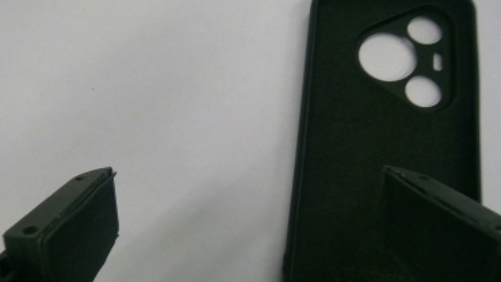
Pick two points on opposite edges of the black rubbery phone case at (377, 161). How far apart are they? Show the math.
Real size ≈ 8.3 cm
Edge pixels: (296, 157), (477, 166)
Size in pixels = √((477 - 296)² + (166 - 157)²) = 181 px
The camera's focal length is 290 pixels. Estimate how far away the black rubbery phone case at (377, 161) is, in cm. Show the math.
Distance = focal length × real size / size in pixels = 290 × 8.3 / 181 = 13.3 cm
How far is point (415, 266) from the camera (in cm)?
7.6
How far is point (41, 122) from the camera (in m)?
0.160
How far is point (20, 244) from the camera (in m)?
0.061
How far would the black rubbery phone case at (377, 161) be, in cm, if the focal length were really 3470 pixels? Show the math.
Distance = focal length × real size / size in pixels = 3470 × 8.3 / 181 = 159.1 cm
